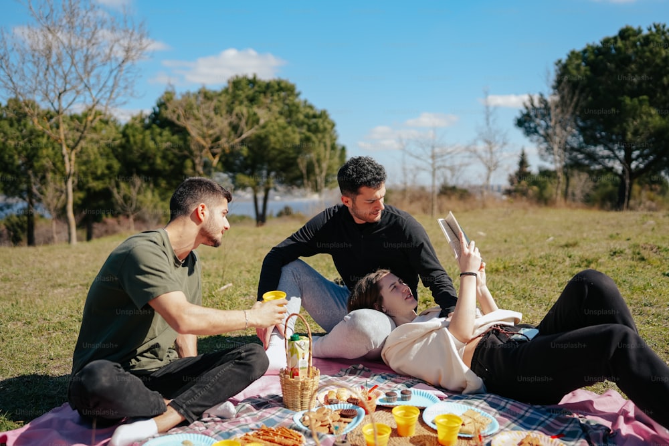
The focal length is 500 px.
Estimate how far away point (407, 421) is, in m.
2.877
